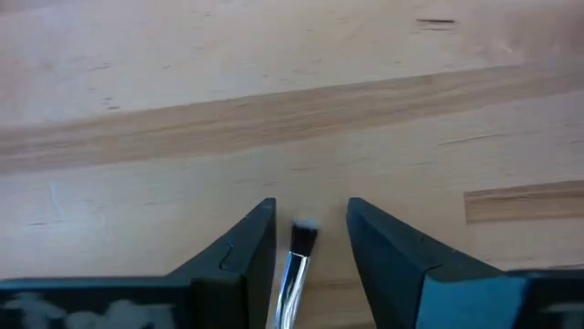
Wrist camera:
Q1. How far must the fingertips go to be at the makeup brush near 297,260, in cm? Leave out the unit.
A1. 2.1

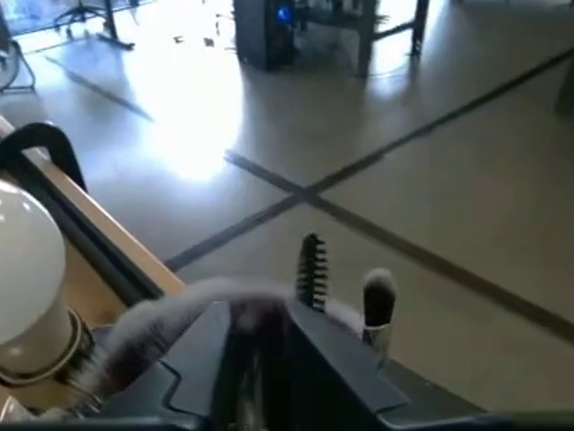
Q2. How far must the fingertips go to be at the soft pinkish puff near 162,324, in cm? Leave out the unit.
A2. 2.6

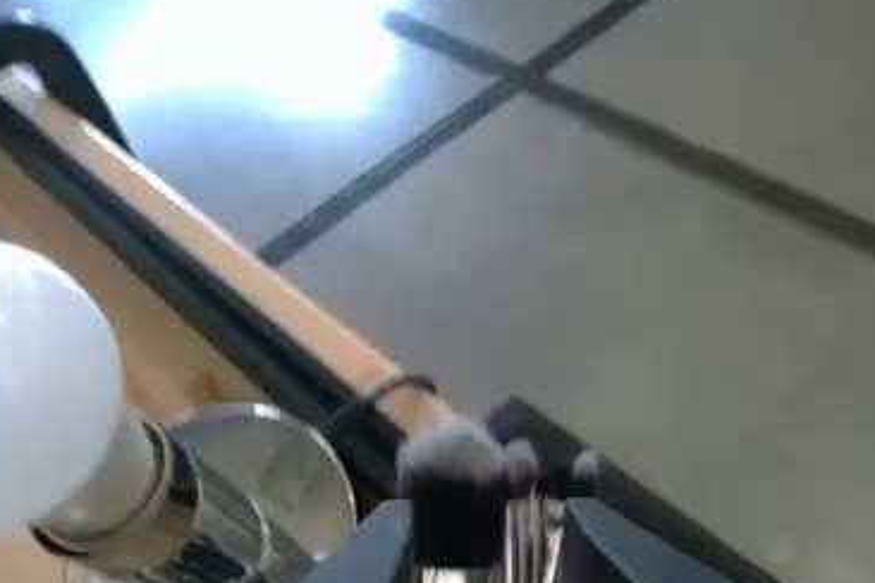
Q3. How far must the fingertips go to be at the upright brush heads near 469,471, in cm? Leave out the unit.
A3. 1.8

